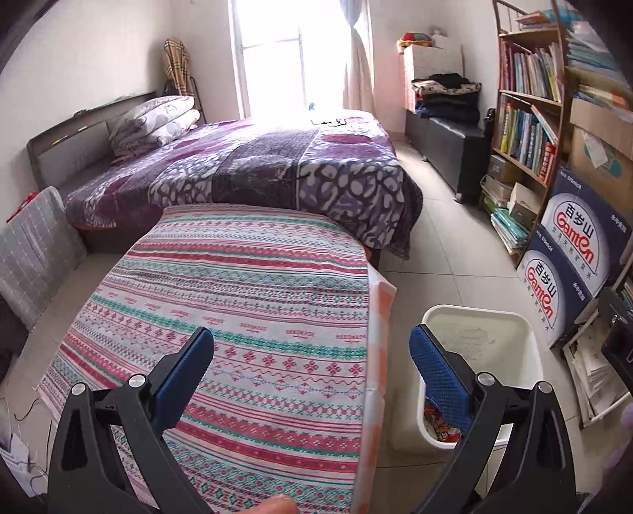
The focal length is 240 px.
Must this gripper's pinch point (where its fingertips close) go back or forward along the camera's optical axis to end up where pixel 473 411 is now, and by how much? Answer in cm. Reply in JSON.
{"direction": "back", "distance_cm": 7.4}

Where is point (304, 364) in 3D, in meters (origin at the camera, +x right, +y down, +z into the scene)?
(-0.009, 0.130, 0.291)

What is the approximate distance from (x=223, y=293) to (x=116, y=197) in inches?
31.09

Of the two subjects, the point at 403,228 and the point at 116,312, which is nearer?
the point at 116,312

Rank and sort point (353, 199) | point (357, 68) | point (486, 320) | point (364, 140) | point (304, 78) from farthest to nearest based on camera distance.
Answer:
1. point (304, 78)
2. point (357, 68)
3. point (364, 140)
4. point (353, 199)
5. point (486, 320)

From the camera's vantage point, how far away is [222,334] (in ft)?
1.08

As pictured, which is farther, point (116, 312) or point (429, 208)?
point (429, 208)

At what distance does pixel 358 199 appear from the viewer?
1.905 feet

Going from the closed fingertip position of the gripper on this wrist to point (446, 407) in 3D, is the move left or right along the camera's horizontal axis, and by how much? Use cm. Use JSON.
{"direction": "right", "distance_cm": 5.2}

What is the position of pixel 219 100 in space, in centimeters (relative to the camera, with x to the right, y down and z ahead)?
(-103.7, -182.5, 216.4)

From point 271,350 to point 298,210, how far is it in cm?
40.6

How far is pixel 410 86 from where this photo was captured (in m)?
1.52

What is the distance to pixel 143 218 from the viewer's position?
0.74 meters

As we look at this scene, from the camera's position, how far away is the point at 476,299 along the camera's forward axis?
649 mm

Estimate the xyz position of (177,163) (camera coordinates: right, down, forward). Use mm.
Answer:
(-519, -382, 783)

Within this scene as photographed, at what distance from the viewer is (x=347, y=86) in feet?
6.18

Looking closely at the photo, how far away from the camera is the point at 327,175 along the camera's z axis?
590mm

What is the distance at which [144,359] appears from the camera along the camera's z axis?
290 millimetres

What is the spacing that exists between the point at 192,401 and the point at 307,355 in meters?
0.17

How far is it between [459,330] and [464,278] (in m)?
0.46

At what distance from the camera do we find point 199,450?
199 millimetres

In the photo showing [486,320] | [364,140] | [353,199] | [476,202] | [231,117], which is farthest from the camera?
[231,117]

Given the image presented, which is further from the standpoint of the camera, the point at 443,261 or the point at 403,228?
the point at 443,261

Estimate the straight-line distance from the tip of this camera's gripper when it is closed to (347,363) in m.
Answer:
0.19

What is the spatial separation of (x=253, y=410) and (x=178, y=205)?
675 mm

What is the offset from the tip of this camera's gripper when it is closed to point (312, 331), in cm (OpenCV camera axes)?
(0.1, 6.1, 19.8)

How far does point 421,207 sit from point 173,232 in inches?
26.32
